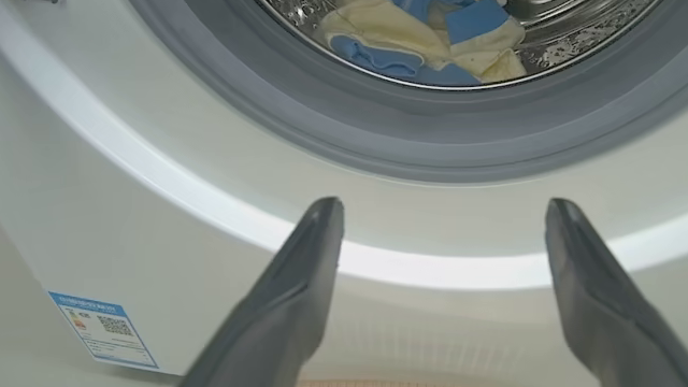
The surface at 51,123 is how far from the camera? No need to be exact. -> 33 centimetres
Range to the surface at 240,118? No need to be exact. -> 31 centimetres
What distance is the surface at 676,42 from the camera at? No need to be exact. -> 21 centimetres
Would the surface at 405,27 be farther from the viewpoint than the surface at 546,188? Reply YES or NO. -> YES
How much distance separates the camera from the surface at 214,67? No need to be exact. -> 29 centimetres
